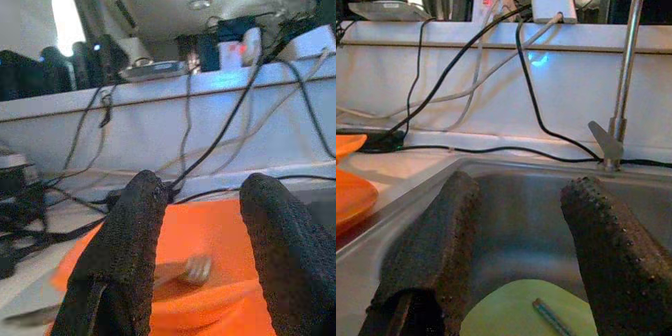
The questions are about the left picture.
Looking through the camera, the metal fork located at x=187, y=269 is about 10.8 inches away.
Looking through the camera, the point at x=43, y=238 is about 17.2 inches away.
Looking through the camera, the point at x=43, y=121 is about 24.1 inches away.
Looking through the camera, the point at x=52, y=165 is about 24.6 inches away.
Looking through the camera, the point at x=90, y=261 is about 2.5 inches away.
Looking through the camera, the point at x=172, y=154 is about 22.9 inches away.
